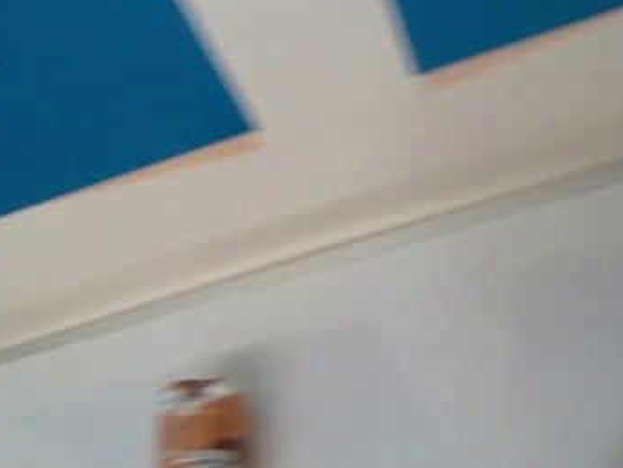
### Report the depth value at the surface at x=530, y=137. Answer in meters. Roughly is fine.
About 0.56 meters.

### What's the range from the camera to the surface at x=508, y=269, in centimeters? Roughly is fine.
About 53 centimeters.

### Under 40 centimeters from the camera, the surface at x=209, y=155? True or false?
False.

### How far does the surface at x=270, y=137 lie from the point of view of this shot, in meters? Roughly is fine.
About 0.55 meters.

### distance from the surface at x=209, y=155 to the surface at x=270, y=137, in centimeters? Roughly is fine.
About 5 centimeters.

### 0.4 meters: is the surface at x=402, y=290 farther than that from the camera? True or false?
True.

